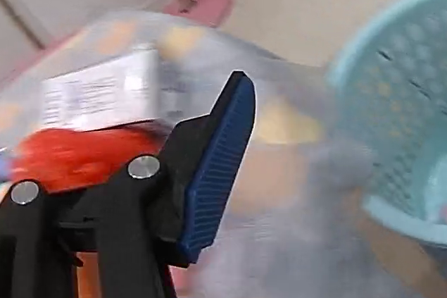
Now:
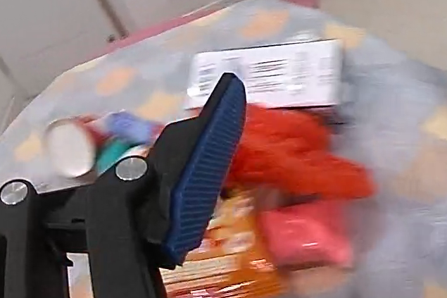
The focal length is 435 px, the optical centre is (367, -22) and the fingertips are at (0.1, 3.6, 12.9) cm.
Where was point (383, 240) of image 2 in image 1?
[213, 259]
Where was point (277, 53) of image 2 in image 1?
[105, 70]
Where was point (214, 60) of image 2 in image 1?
[57, 86]
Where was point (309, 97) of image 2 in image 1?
[129, 113]
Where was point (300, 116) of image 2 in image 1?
[117, 135]
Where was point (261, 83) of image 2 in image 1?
[94, 103]
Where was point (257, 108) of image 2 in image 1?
[73, 133]
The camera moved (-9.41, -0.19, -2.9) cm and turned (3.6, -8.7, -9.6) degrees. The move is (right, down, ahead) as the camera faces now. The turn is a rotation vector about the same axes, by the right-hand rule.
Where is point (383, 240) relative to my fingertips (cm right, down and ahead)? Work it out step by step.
In image 1: (213, 259)
Lens distortion: too large to triangulate
Depth by eye ~ 23.1 cm
Right of the camera ~ 1.0 cm
Down from the camera ~ 16.1 cm
From the fingertips = (right, down, depth) - fingertips = (1.0, 16.1, 23.1) - (0.1, 3.6, 12.9) = (0.9, 12.5, 10.2) cm
Between the fingers? no
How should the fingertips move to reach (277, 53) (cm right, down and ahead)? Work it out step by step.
In image 1: (105, 70)
Lens distortion: too large to triangulate
Depth by eye ~ 33.2 cm
Right of the camera ~ -7.1 cm
Down from the camera ~ 5.9 cm
From the fingertips = (right, down, depth) - fingertips = (-7.1, 5.9, 33.2) - (0.1, 3.6, 12.9) = (-7.2, 2.3, 20.3) cm
Between the fingers? no
